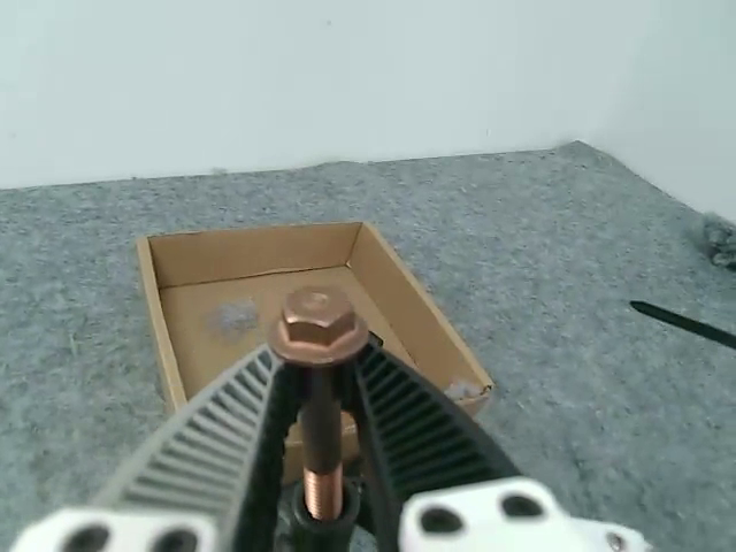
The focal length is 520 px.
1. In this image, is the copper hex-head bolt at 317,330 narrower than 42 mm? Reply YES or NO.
YES
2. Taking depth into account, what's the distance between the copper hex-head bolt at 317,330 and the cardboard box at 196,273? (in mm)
239 mm
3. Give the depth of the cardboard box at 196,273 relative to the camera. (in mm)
323 mm
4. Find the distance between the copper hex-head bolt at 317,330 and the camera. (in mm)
105 mm
